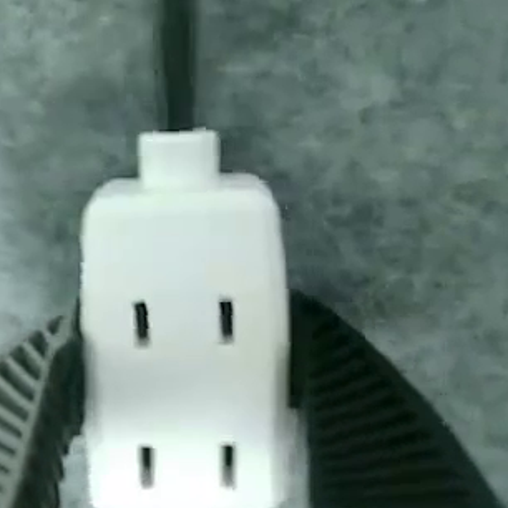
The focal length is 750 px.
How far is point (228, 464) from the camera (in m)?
0.11
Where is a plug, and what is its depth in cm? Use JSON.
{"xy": [185, 312], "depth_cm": 10.7}
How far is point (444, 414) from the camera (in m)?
0.13
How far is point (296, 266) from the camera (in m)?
0.12
